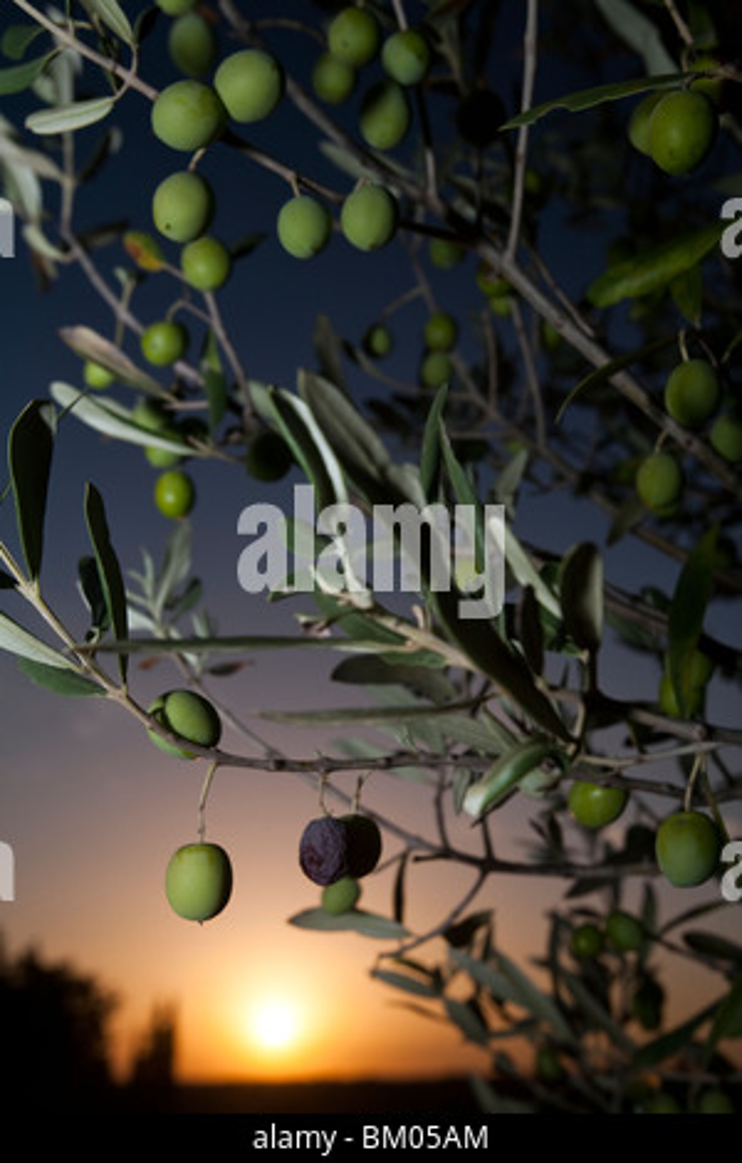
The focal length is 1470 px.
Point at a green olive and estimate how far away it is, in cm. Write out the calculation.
Pixel: (683, 132)
Opposite edges: (669, 171), (696, 92)
Apparent size = √((696 - 669)² + (171 - 92)²) = 83 px
Actual size ≈ 2.4 cm
Distance = focal length · actual size / apparent size = 1470 · 2.4 / 83 = 42.5 cm
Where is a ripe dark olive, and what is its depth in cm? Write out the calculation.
Pixel: (325, 849)
Opposite edges: (322, 884), (325, 817)
Apparent size = √((325 - 322)² + (884 - 817)²) = 67 px
Actual size ≈ 1.8 cm
Distance = focal length · actual size / apparent size = 1470 · 1.8 / 67 = 39.5 cm
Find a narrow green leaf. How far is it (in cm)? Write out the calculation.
Pixel: (367, 713)
Opposite edges: (260, 716), (473, 703)
Apparent size = √((473 - 260)² + (716 - 703)²) = 213 px
Actual size ≈ 5.0 cm
Distance = focal length · actual size / apparent size = 1470 · 5.0 / 213 = 34.5 cm
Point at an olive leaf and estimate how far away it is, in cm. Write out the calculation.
Pixel: (107, 567)
Opposite edges: (90, 483), (124, 681)
Apparent size = √((124 - 90)² + (681 - 483)²) = 201 px
Actual size ≈ 5.3 cm
Distance = focal length · actual size / apparent size = 1470 · 5.3 / 201 = 38.8 cm
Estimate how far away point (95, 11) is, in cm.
45.6
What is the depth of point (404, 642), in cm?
39.1
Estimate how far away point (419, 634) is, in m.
0.384
